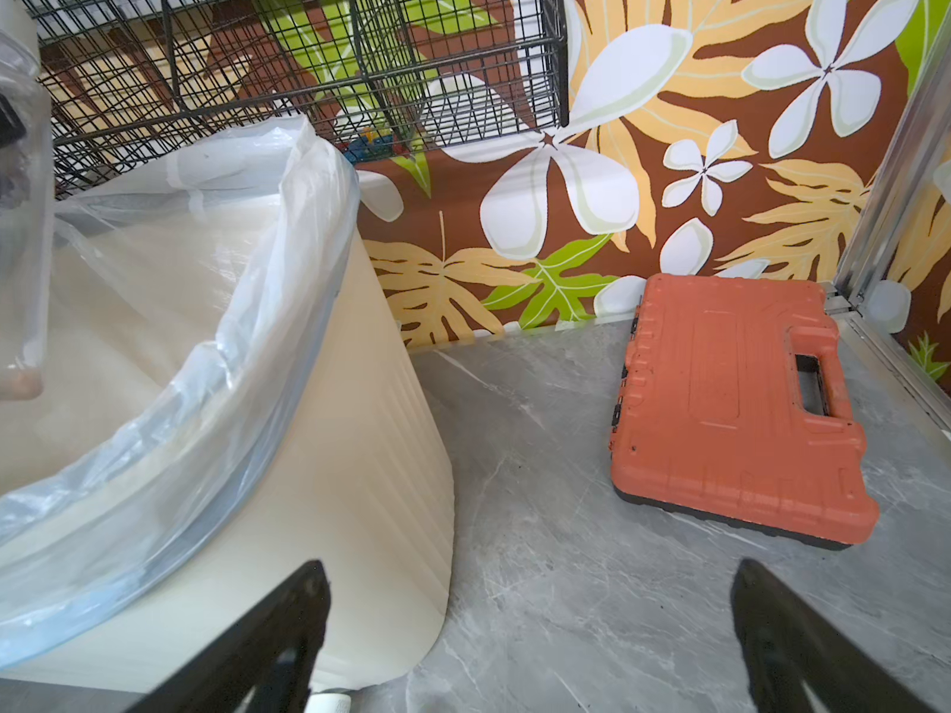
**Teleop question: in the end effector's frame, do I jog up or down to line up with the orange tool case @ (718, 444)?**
Down.

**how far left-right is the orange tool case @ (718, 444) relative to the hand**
Right: 16.0 cm.

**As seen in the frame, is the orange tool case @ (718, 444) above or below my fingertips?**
Above.

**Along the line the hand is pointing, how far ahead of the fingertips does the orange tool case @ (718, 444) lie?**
20.7 cm.

